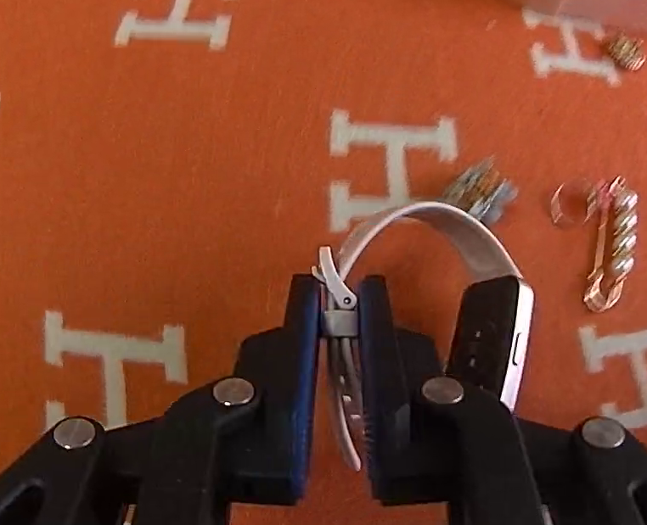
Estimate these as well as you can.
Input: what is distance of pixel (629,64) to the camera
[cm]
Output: Approximately 19.8 cm.
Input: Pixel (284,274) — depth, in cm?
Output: Its depth is about 15.8 cm.
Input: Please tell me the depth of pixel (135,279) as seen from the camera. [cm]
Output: 15.2 cm or so.
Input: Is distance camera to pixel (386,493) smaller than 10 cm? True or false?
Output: True
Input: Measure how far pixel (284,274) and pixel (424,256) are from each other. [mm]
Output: Just about 45 mm.
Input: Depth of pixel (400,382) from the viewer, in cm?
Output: Maybe 9.0 cm.
